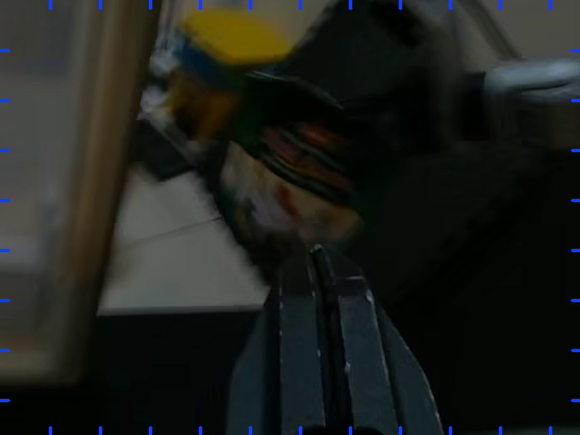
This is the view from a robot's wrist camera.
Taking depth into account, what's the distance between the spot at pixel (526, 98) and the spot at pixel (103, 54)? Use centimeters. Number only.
30.8

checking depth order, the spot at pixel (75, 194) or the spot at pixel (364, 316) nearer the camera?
spot at pixel (364, 316)

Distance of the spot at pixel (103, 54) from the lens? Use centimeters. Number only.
31.7

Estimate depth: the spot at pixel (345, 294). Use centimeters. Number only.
8.5

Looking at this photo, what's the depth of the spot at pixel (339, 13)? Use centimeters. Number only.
111.3

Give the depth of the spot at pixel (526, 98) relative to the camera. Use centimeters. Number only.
39.1

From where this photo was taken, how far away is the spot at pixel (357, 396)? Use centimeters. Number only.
7.0

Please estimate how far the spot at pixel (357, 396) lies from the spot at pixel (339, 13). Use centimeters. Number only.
115.0

